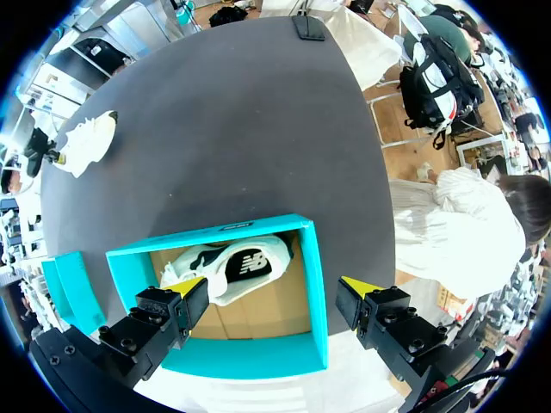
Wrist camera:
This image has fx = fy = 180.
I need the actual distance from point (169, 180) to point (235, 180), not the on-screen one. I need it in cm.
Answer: 15.9 centimetres
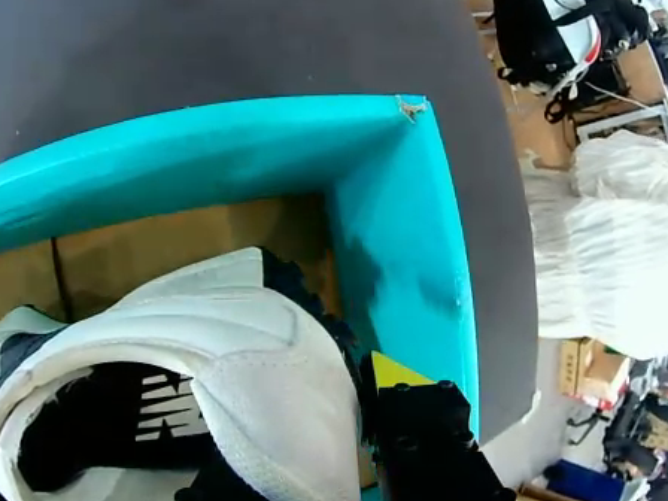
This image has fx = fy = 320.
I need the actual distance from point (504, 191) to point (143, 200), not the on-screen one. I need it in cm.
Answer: 32.1 centimetres
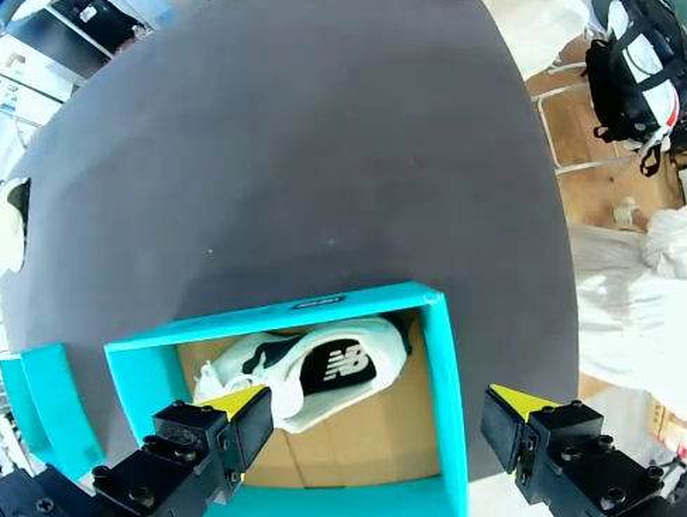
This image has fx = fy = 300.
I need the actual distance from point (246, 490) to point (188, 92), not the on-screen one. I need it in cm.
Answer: 66.2 centimetres
